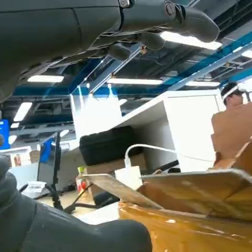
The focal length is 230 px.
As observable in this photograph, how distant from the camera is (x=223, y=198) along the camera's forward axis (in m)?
0.076

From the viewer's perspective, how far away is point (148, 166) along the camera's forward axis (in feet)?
2.645

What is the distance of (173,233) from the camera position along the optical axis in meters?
0.130

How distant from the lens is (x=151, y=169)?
0.793m

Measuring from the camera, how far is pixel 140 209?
0.543 ft

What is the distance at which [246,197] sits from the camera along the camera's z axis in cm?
6.7

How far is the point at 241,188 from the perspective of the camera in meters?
0.062

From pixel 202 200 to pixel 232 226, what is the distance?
0.019m

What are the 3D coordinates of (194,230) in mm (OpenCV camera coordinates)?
(36, 55, 113)

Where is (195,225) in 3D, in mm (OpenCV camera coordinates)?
(36, 52, 112)

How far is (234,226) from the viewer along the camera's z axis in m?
0.090
